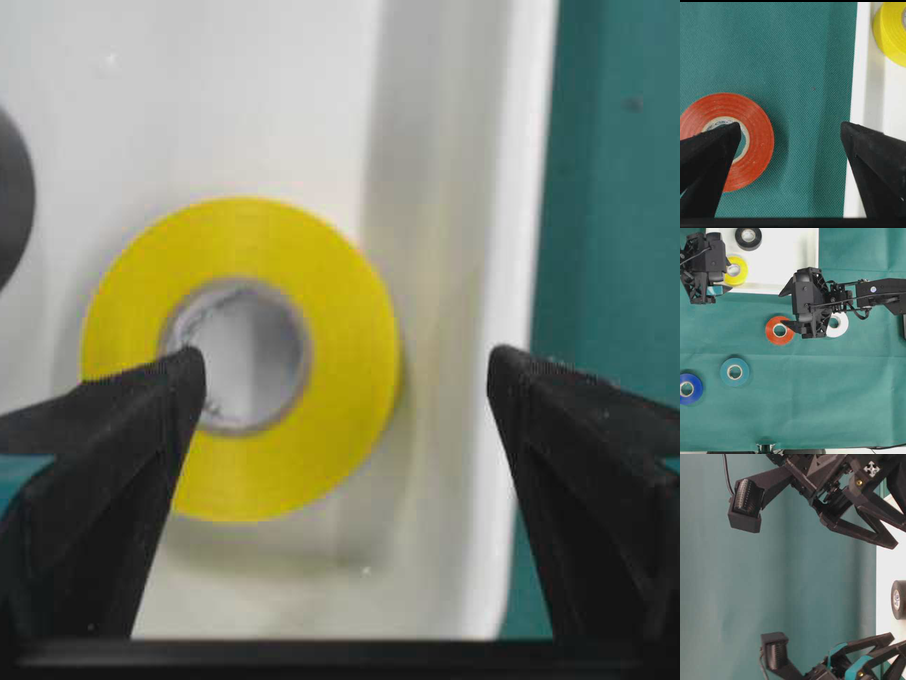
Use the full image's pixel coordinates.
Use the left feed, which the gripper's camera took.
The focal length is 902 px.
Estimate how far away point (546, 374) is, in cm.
13.8
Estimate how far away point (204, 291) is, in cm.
21.0
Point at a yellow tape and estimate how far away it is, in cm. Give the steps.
Pixel: (298, 425)
Edges: (157, 222), (340, 484)
Span in the image = sqrt((340 - 157)**2 + (484 - 222)**2) = 320 px
Real span ~ 7.5 cm
Depth = focal length * real span / span in the image = 902 * 7.5 / 320 = 21.1 cm
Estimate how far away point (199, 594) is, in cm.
22.1
